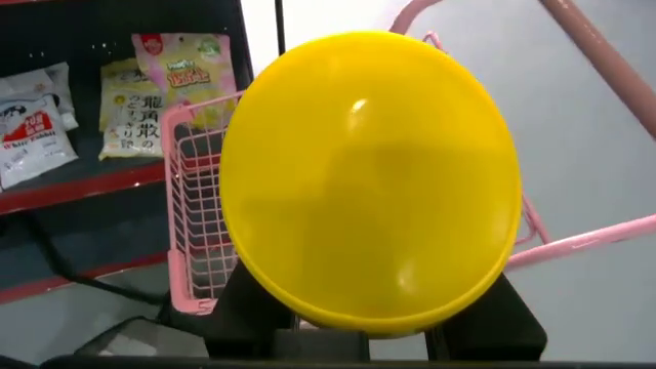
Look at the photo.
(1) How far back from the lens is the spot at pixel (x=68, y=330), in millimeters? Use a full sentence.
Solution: From where the picture was taken, the spot at pixel (x=68, y=330) is about 996 mm away.
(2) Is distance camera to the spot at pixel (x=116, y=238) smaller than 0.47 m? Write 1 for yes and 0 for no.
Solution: 0
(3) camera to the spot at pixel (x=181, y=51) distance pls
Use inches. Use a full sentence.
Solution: From the lens, the spot at pixel (x=181, y=51) is about 23.8 in away.
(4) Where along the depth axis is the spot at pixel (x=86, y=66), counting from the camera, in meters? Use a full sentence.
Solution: From the lens, the spot at pixel (x=86, y=66) is about 0.773 m away.
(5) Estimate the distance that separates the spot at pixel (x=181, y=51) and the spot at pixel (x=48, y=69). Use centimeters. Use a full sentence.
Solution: The direct distance between the spot at pixel (x=181, y=51) and the spot at pixel (x=48, y=69) works out to 37.5 cm.
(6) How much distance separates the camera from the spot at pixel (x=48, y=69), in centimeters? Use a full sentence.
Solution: The spot at pixel (x=48, y=69) is at a depth of 73.8 cm.
